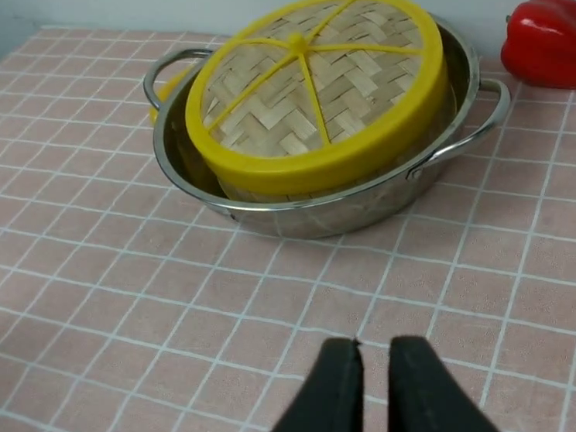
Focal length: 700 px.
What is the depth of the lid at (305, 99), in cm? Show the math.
True size ~ 21.1 cm
Endpoints: (197, 147), (441, 40)
Size in the image = sqrt((441 - 197)**2 + (147 - 40)**2) = 266 px
Distance from the camera = focal length * true size / size in the image = 700 * 21.1 / 266 = 55.5 cm
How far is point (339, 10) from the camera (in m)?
0.609
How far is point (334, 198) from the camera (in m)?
0.494
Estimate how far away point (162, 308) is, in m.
0.554
